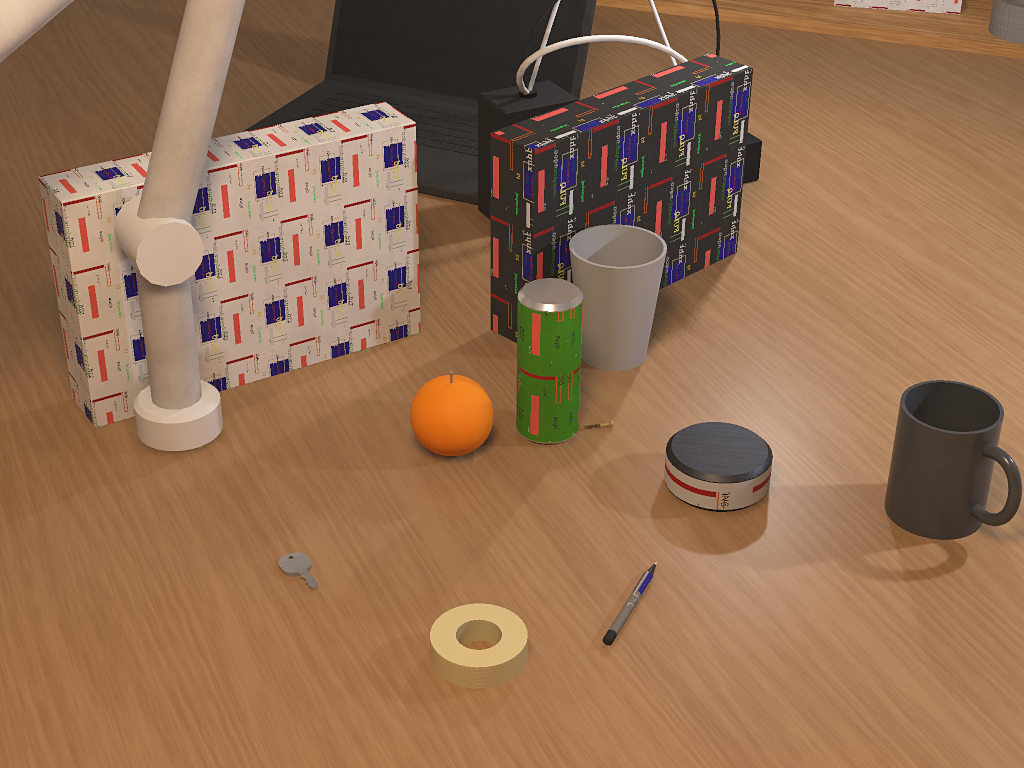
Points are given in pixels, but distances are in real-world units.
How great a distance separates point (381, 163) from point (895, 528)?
532 millimetres

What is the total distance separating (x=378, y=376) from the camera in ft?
4.792

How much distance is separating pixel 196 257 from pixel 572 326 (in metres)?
0.302

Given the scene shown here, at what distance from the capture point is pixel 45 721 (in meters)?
1.081

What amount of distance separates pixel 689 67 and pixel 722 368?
1.001 ft

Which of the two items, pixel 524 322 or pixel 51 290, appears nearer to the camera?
pixel 524 322

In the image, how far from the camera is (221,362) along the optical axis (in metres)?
1.422

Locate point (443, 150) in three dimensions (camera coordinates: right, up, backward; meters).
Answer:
(-0.078, 0.266, -1.863)

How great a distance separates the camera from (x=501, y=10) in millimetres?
1945

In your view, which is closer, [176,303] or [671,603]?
[671,603]

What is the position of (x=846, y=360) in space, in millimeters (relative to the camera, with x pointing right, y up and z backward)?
(305, 21, -1492)

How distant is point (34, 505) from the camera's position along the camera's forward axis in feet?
4.228

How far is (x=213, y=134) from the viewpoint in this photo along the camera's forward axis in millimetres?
1927

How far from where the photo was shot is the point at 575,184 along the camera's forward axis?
1.452m

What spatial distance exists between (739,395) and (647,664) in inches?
14.60

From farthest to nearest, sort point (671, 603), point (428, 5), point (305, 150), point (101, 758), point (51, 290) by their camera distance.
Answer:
point (428, 5) → point (51, 290) → point (305, 150) → point (671, 603) → point (101, 758)

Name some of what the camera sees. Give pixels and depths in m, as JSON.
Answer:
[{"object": "pen", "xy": [629, 606], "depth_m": 1.177}]

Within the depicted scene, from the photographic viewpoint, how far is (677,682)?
111.9 centimetres
